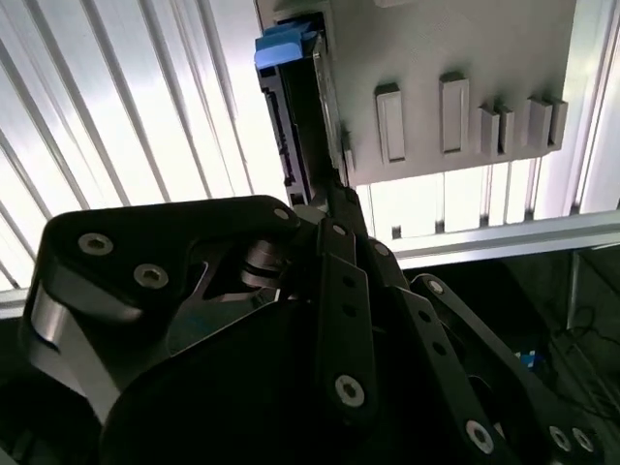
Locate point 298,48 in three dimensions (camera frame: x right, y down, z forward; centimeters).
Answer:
(-0.3, -6.0, 12.7)

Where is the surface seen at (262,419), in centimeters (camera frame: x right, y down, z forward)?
(-0.8, 3.1, 6.2)

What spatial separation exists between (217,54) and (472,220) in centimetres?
25.6

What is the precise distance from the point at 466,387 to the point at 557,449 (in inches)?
0.85

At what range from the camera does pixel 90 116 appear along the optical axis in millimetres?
308

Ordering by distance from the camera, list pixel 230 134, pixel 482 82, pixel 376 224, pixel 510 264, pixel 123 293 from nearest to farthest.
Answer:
pixel 123 293 < pixel 482 82 < pixel 230 134 < pixel 376 224 < pixel 510 264

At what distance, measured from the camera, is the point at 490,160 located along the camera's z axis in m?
0.309

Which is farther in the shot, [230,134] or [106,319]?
[230,134]

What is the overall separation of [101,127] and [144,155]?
0.129ft

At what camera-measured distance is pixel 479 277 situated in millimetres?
1307

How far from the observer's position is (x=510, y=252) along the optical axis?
1.189 feet

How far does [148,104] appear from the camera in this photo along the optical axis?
30.1cm

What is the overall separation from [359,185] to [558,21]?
7.02 inches

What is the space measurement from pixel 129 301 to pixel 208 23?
0.261 meters

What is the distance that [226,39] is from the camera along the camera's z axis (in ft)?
0.901

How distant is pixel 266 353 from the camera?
0.244 feet

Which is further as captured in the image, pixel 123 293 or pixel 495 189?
pixel 495 189

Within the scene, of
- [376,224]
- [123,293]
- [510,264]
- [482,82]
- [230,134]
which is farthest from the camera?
[510,264]

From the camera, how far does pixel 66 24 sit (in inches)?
10.73

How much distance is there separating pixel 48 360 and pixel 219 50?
0.254m

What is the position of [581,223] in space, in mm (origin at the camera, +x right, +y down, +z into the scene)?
(249, -6, 346)

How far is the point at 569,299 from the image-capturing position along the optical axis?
1368 millimetres
